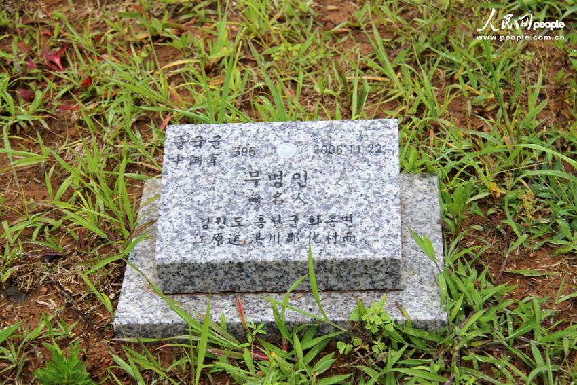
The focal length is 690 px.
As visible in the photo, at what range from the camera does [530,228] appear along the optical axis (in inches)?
113

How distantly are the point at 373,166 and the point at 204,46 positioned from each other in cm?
161

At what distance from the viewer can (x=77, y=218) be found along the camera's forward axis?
111 inches

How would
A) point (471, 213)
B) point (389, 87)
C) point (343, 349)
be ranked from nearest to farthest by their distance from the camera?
point (343, 349) < point (471, 213) < point (389, 87)

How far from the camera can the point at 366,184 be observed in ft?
8.29

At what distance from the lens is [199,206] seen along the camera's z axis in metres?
2.54

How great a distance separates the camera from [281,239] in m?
2.46

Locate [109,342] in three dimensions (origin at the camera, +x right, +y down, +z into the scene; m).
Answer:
(-0.68, 0.57, 2.62)

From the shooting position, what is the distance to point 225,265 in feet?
8.05

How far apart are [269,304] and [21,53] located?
2.24m

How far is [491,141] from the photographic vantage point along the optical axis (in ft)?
10.3

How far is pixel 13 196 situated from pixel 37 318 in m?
0.72

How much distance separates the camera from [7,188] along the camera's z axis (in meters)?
3.24

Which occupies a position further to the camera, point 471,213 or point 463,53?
point 463,53

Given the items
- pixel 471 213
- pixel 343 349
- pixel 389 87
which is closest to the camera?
pixel 343 349

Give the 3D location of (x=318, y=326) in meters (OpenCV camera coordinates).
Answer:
(0.11, 0.49, 2.52)

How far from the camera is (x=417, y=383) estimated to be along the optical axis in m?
2.41

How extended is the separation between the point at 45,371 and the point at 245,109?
1.62 meters

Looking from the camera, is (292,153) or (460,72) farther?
(460,72)

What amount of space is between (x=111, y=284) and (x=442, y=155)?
1.54 metres

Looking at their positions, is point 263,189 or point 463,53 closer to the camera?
point 263,189

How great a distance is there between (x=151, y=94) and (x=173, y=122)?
19 cm

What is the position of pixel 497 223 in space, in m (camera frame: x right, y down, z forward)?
(0.88, 0.13, 2.91)
